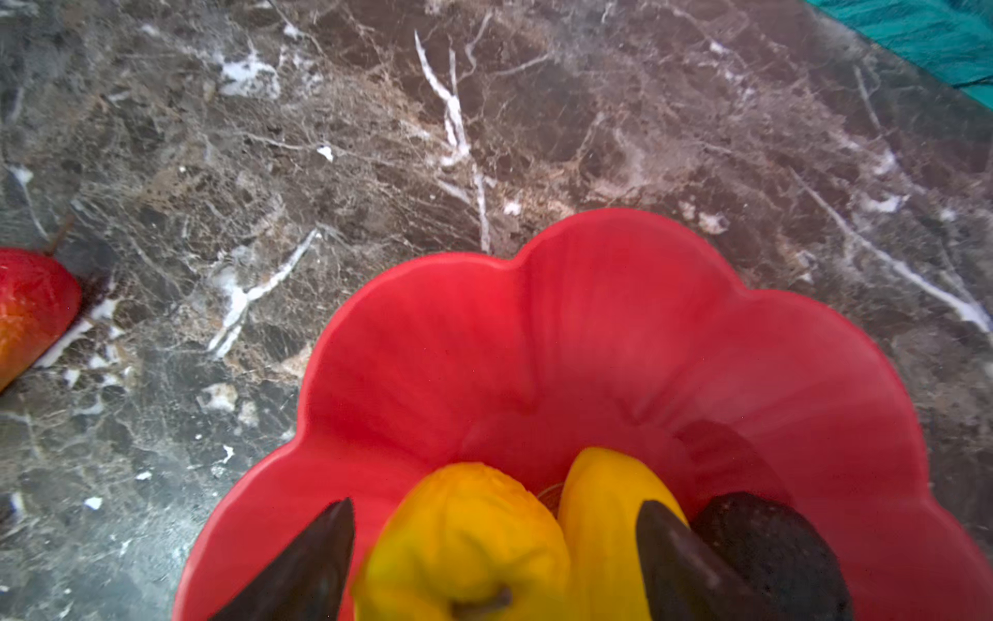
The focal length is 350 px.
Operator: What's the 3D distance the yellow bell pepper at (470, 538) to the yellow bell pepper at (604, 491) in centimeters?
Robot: 5.4 cm
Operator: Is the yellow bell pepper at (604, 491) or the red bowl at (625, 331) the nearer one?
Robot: the yellow bell pepper
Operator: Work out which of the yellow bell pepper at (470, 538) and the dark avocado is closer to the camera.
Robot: the yellow bell pepper
